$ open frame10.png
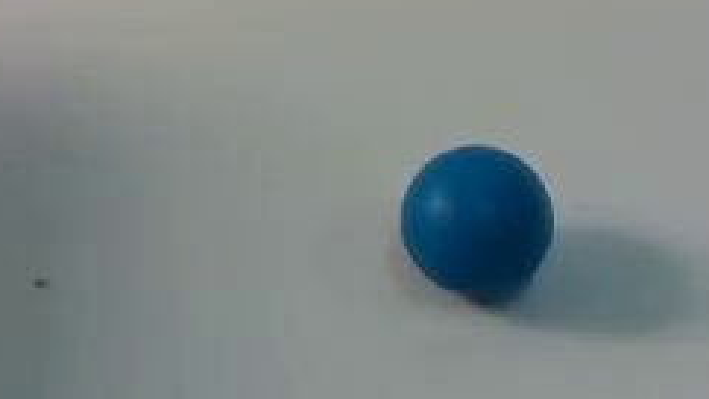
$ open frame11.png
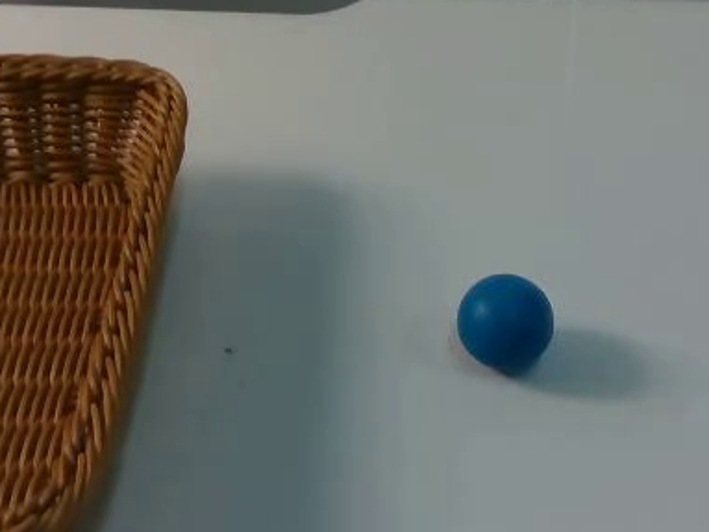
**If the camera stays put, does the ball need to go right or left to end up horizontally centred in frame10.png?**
Left.

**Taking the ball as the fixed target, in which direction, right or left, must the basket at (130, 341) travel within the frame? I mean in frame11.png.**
Right.

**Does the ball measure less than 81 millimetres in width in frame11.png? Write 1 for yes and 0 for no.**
1

